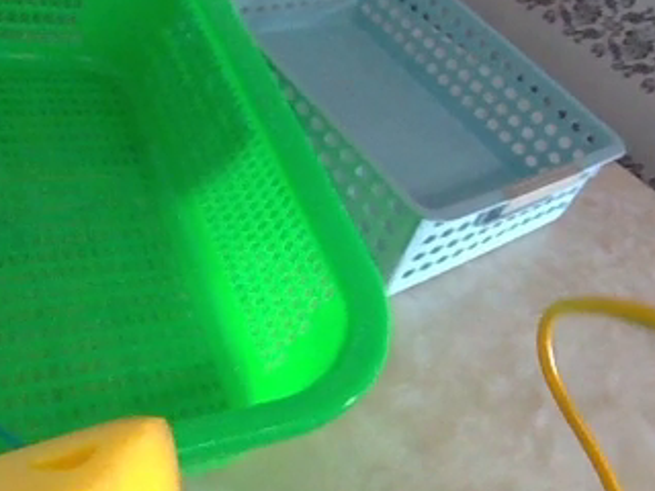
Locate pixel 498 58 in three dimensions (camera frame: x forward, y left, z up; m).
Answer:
(0.599, -0.131, 0.143)

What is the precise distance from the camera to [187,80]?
0.493m

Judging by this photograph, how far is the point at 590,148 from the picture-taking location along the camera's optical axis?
55.6 cm

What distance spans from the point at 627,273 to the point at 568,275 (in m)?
0.056

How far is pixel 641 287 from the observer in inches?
22.51

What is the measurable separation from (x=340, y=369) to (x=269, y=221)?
113 millimetres

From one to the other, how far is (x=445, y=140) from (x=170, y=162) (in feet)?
0.732

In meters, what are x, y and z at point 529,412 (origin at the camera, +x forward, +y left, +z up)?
(0.462, -0.116, -0.095)

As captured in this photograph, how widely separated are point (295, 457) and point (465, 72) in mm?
350

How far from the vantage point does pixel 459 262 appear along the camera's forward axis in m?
0.527

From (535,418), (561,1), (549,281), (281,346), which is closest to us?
(281,346)

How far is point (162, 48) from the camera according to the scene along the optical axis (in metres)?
0.520

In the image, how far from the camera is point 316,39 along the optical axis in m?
0.667

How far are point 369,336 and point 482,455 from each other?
13.4 cm

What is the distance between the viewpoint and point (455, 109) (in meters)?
0.641

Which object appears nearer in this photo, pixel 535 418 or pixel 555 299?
pixel 535 418

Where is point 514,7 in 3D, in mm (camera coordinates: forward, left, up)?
(777, -187, 239)

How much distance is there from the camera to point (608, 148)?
52.7cm

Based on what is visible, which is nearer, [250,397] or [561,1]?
[250,397]

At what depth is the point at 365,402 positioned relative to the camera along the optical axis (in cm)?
43.7

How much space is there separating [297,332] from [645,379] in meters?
0.254

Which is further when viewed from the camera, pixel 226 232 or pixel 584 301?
pixel 584 301

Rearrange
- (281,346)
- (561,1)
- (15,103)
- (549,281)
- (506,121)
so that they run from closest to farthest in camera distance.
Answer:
(281,346) < (15,103) < (549,281) < (506,121) < (561,1)
